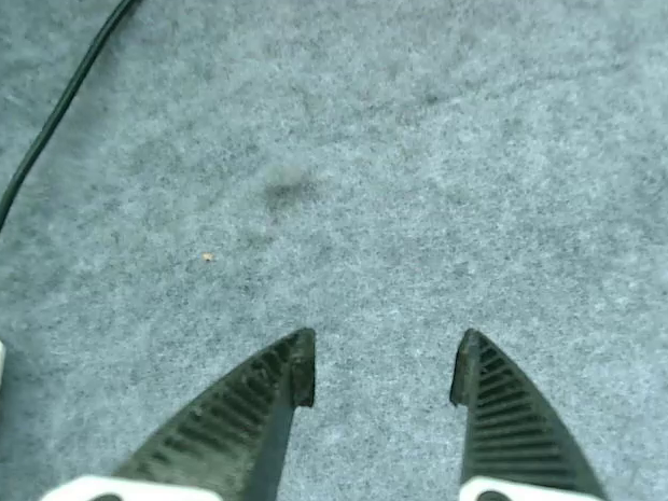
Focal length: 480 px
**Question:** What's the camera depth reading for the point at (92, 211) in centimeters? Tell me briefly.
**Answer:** The depth of the point at (92, 211) is 17.8 centimetres.

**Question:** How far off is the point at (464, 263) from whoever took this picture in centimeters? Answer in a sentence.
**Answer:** The distance from the camera to the point at (464, 263) is 17.5 centimetres.

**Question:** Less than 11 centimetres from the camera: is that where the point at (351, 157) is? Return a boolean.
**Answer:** false

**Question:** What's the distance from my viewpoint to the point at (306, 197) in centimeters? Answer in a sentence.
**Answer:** The range from the camera to the point at (306, 197) is 17.8 centimetres.

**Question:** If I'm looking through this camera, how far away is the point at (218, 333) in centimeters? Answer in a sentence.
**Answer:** The distance from the camera to the point at (218, 333) comes out to 17.3 centimetres.

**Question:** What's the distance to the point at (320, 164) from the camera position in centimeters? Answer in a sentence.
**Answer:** Looking through the camera, the point at (320, 164) is about 18.0 centimetres away.

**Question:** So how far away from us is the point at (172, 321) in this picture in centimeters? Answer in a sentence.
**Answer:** The z-distance from the camera to the point at (172, 321) is 17.4 centimetres.

